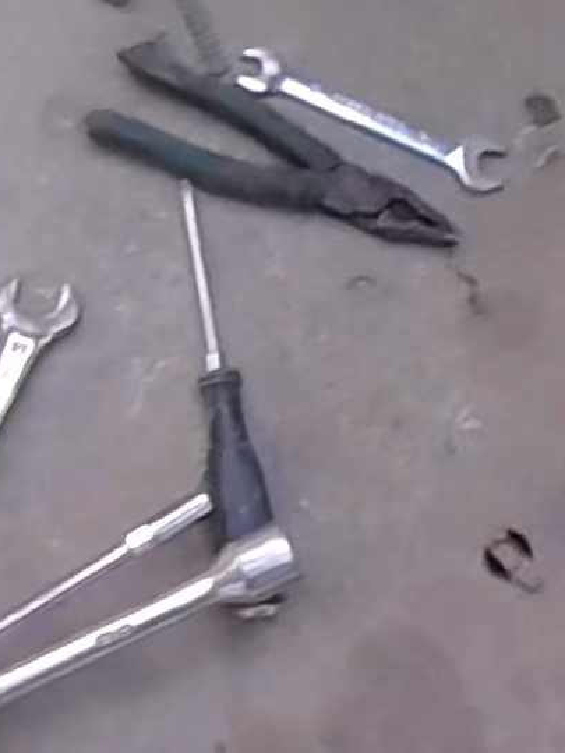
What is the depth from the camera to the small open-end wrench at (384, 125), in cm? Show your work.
Edges: (236, 76), (503, 185)
True size parallel to the image plane ≈ 14.9 cm
Apparent size = √((503 − 236)² + (185 − 76)²) = 288 px
Focal length ≈ 1070 px
Depth = focal length × true size ÷ apparent size = 1070 × 14.9 ÷ 288 = 55.4 cm
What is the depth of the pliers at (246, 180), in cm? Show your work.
Edges: (123, 63), (450, 222)
True size parallel to the image plane ≈ 18.4 cm
Apparent size = √((450 − 123)² + (222 − 63)²) = 364 px
Depth = focal length × true size ÷ apparent size = 1070 × 18.4 ÷ 364 = 54.1 cm
